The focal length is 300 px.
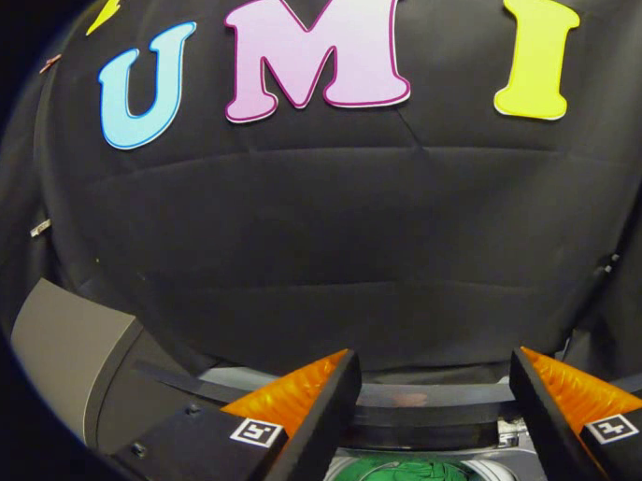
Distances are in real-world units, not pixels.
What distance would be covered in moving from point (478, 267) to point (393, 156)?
282 mm

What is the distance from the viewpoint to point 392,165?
469 millimetres

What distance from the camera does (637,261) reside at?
333 millimetres

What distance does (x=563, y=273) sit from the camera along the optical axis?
44.3cm

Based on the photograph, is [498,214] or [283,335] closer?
[498,214]

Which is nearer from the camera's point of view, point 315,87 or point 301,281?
point 315,87

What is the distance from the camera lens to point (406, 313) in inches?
22.92

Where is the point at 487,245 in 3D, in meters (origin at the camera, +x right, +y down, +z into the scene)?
(0.293, 0.011, 0.477)

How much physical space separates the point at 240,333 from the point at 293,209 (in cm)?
37.7

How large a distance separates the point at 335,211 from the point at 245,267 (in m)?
0.24

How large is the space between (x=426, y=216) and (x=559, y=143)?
0.28m

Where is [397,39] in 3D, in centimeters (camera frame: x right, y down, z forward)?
(8.1, -35.9, 36.1)

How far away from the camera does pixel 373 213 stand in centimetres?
51.4

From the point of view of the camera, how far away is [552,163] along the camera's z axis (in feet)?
1.25

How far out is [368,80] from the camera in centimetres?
40.8

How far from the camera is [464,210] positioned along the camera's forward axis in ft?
1.53

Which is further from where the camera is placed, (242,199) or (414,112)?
(242,199)

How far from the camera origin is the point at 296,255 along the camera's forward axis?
1.915 feet

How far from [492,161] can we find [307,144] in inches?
12.35

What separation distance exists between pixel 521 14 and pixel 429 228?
47.8 centimetres

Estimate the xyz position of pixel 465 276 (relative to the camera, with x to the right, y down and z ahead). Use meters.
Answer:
(0.267, 0.082, 0.514)
